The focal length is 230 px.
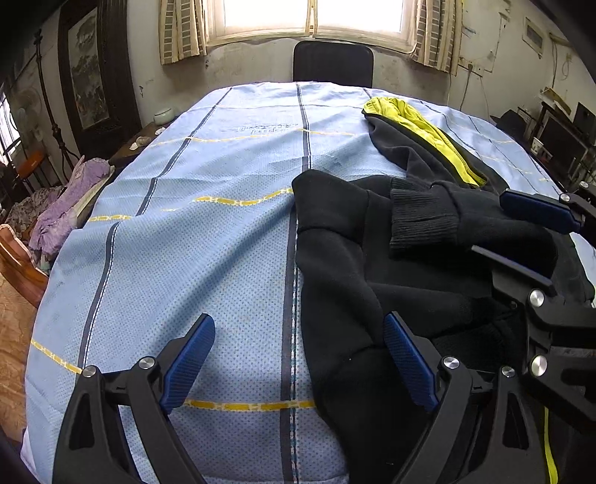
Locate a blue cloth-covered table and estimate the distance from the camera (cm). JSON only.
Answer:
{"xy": [209, 238], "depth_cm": 16.6}

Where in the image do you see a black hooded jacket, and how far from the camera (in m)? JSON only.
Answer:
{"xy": [372, 238], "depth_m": 0.148}

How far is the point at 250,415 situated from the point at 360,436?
0.058 m

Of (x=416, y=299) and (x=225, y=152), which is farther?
(x=225, y=152)

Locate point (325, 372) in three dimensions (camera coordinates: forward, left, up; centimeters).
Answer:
(10.7, -1.3, -6.1)

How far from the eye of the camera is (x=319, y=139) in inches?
10.72

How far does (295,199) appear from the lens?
0.159 metres

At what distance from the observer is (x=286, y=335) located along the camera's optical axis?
4.92 inches

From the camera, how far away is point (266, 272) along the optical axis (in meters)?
0.150

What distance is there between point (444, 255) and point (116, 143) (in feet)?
5.633

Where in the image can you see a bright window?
(313, 14)

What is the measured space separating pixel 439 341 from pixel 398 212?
90 mm

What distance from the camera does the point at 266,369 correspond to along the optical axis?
11.2 centimetres

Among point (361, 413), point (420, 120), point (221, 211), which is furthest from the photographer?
point (420, 120)

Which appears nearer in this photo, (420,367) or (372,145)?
(420,367)

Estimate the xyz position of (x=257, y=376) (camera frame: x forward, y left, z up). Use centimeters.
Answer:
(10.9, 2.2, -6.6)

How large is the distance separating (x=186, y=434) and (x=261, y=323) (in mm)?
83

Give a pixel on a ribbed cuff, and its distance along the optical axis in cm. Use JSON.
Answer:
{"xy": [421, 220], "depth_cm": 13.6}

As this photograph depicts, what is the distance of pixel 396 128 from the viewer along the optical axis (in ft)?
0.860

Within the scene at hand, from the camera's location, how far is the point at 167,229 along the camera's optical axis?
168 millimetres

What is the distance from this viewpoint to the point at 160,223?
17.1cm

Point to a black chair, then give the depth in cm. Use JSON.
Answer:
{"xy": [331, 63], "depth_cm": 89.5}
